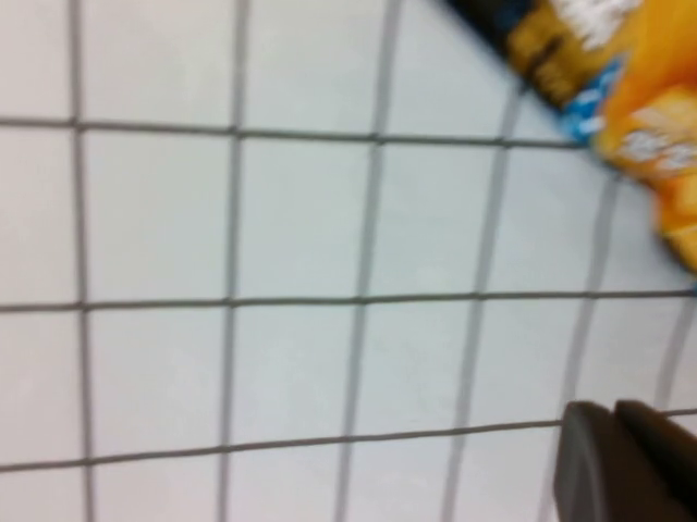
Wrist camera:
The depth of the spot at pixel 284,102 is 18 cm.
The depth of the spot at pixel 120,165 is 18 cm.
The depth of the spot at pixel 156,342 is 20 cm.
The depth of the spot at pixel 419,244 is 21 cm.
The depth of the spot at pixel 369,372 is 22 cm.
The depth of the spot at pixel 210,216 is 19 cm.
